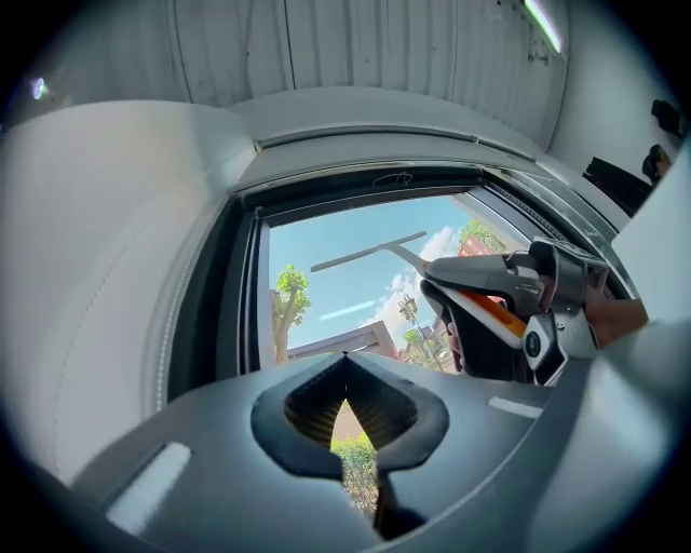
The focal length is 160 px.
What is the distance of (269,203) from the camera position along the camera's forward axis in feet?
1.103

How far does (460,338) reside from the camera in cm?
11.8

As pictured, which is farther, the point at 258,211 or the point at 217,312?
the point at 258,211

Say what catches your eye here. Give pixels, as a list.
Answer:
- squeegee [367,252]

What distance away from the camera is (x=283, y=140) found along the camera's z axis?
0.734m

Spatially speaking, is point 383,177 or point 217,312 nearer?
point 217,312

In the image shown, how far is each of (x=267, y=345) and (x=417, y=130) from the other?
4.662ft

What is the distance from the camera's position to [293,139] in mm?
746

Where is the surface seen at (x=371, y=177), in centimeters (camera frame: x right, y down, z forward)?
(6.4, -23.6, 37.0)

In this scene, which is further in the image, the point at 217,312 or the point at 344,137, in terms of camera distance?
the point at 344,137

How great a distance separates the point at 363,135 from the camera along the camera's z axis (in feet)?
2.496

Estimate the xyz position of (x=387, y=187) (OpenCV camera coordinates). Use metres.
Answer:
(0.103, -0.216, 0.379)

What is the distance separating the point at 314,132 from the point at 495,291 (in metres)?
1.087

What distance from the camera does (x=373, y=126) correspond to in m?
0.813

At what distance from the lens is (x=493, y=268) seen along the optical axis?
0.342 ft

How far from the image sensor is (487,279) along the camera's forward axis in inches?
4.18

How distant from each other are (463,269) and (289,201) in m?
0.356

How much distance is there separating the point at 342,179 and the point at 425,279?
318 millimetres
